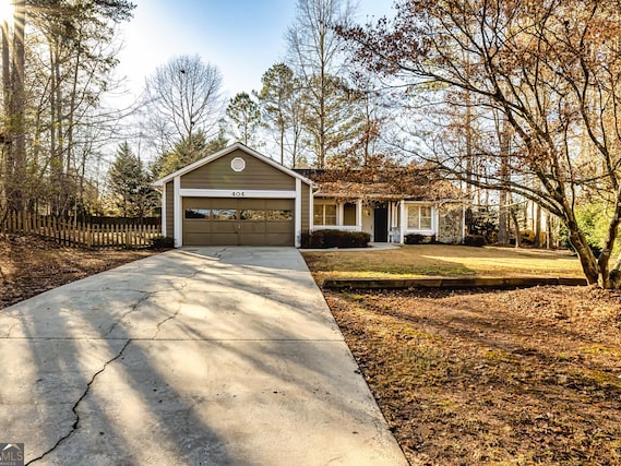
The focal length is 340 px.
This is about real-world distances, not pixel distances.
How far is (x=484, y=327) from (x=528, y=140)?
2.66 metres

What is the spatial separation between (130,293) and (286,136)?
870 inches

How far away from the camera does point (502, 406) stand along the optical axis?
2.42 metres

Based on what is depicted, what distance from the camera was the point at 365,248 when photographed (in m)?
15.2

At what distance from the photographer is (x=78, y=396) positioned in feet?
7.98

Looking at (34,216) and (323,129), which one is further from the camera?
(323,129)

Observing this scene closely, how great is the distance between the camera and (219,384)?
2.68 m

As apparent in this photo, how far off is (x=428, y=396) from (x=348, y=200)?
45.9 feet

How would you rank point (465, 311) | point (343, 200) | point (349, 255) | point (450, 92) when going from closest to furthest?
point (465, 311)
point (450, 92)
point (349, 255)
point (343, 200)

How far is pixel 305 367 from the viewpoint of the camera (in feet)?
9.93

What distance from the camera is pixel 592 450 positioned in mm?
1953

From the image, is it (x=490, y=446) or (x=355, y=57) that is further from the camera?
(x=355, y=57)

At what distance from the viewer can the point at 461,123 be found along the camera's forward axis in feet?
21.8

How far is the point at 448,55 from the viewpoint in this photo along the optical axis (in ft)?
17.0

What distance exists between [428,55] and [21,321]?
639 cm

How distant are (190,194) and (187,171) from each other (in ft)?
3.15

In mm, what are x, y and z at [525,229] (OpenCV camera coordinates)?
(14677, -228, 23662)

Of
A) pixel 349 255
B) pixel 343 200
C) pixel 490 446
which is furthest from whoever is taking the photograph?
pixel 343 200

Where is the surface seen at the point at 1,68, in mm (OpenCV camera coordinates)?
(-10470, -5585, 11404)

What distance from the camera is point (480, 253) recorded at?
1417 centimetres

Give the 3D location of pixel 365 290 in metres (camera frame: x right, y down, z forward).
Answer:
(0.96, 1.02, 6.09)

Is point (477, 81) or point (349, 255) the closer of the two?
point (477, 81)

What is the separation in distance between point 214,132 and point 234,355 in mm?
25086
